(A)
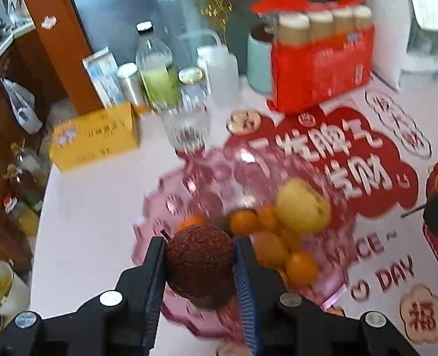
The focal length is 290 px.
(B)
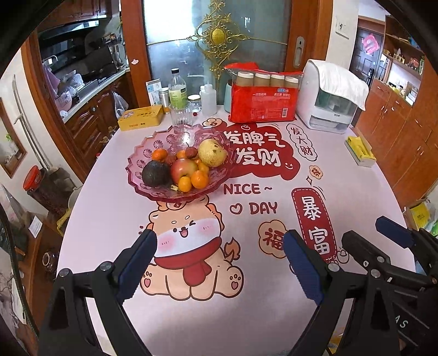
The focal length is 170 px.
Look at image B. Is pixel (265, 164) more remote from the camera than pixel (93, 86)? Nope
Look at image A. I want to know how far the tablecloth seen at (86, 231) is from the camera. The z-distance from the camera to the tablecloth seen at (86, 231) is 43.4 cm.
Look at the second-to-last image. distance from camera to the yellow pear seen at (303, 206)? Measured from the camera, the yellow pear seen at (303, 206) is 32.2 cm away.
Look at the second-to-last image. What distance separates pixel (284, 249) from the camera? Seen from the camera, pixel (284, 249) lies at a depth of 32.9 cm.
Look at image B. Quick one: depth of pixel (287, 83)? Pixel (287, 83) has a depth from the camera of 51.2 cm.
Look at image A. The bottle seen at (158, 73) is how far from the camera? The estimated depth of the bottle seen at (158, 73) from the camera is 51.3 cm.
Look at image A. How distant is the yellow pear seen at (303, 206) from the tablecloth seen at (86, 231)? The real-world distance between the tablecloth seen at (86, 231) and the yellow pear seen at (303, 206) is approximately 34.1 cm.
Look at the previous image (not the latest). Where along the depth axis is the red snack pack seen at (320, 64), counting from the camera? The red snack pack seen at (320, 64) is at a depth of 48.9 cm.
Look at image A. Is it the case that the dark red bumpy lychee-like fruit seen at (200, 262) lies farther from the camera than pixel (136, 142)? Nope
